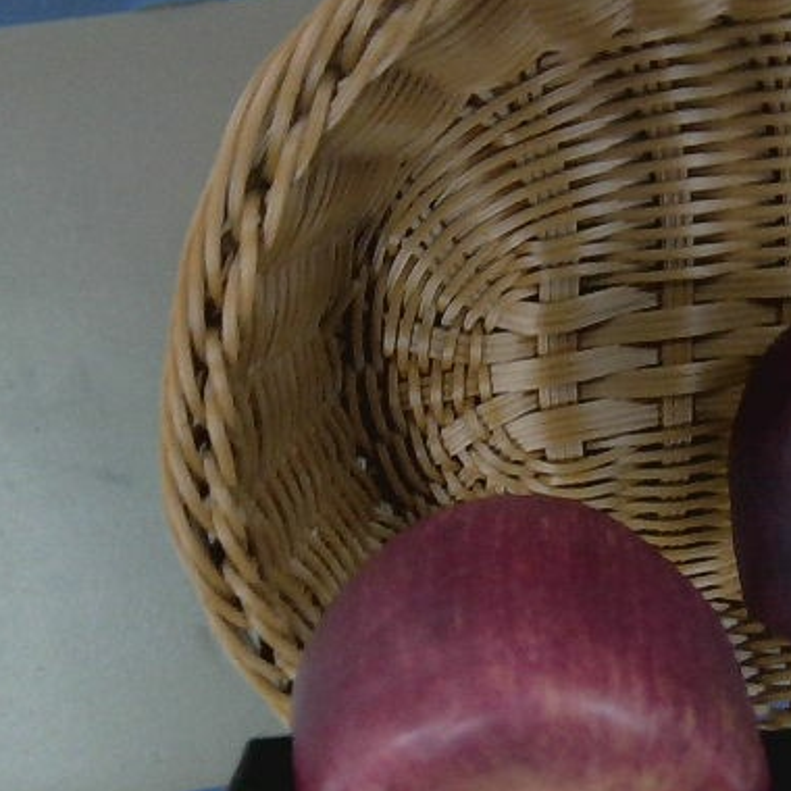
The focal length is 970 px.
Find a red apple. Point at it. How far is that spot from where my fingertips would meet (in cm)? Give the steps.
Where the fingertips would meet: pixel (520, 775), depth ≈ 16.0 cm
Red apple: pixel (525, 737), depth ≈ 12.2 cm
Ahead = object depth - fingertip depth = 12.2 - 16.0 = -3.8 cm
Right of the fingertips ≈ -0.2 cm
Down from the fingertips ≈ -1.9 cm
Distance = √(ahead² + right² + down²) = √((-3.8)² + (-0.2)² + (-1.9)²) = 4.3 cm
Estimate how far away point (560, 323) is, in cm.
26.5
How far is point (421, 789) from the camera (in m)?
0.123
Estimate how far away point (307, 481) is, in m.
0.245
